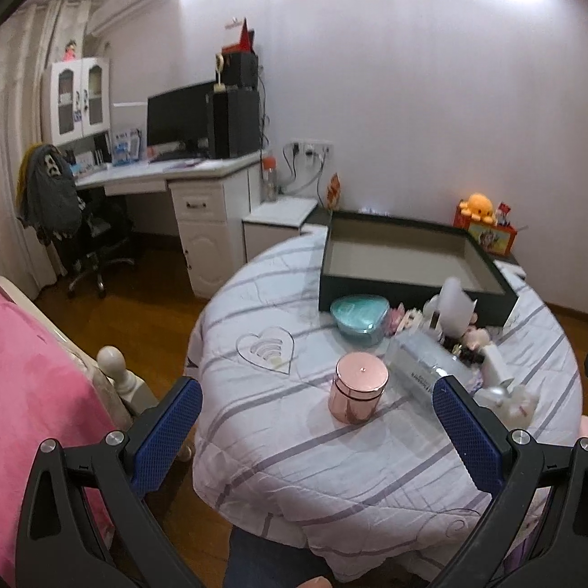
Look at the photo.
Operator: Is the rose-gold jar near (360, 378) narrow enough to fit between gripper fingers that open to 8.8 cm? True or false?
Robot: True
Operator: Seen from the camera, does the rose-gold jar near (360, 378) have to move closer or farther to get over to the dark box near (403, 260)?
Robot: farther
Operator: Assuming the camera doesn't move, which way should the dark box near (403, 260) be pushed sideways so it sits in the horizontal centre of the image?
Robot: left
